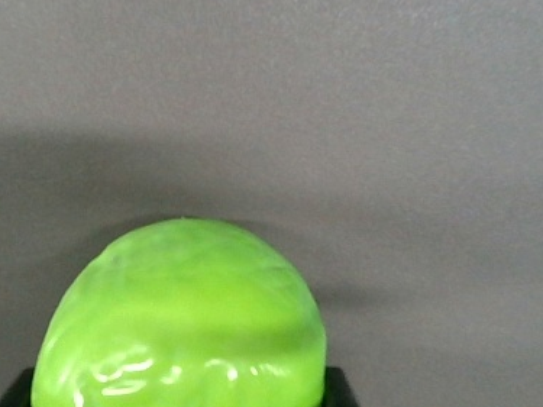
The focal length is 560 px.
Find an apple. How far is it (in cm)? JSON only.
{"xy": [177, 393], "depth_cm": 12.0}
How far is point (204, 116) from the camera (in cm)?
16.7
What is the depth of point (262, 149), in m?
0.17
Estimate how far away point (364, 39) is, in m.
0.16
